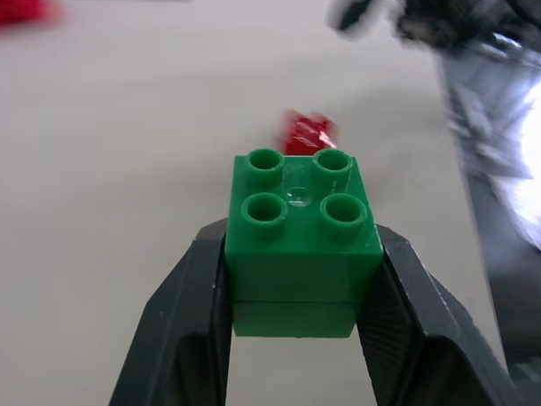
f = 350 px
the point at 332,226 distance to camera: 68 mm
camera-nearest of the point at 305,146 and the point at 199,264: the point at 199,264
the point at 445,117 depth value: 314 mm
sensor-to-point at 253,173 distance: 79 mm
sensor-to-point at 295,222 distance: 73 mm
